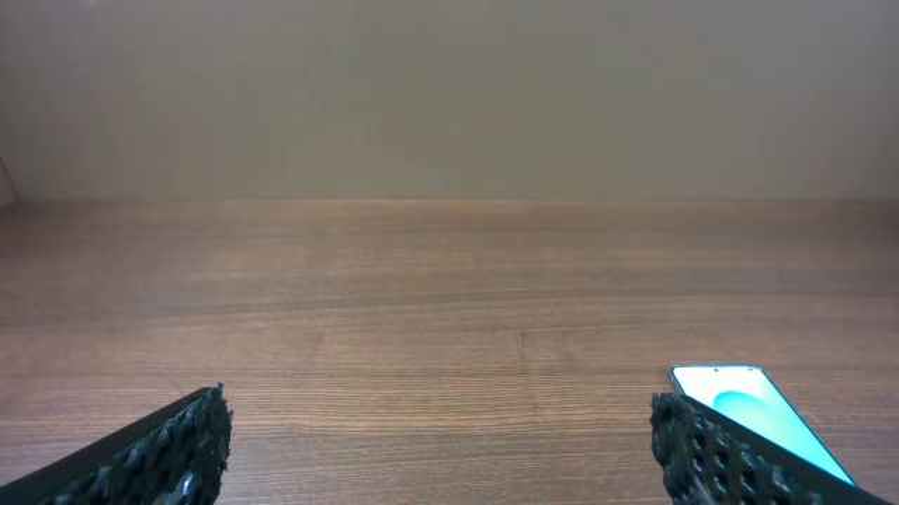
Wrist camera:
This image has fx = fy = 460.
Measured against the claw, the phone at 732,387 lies right.
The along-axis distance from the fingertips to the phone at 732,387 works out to 0.178 meters.
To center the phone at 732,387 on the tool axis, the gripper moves 0.202 meters right and 0.156 meters down.
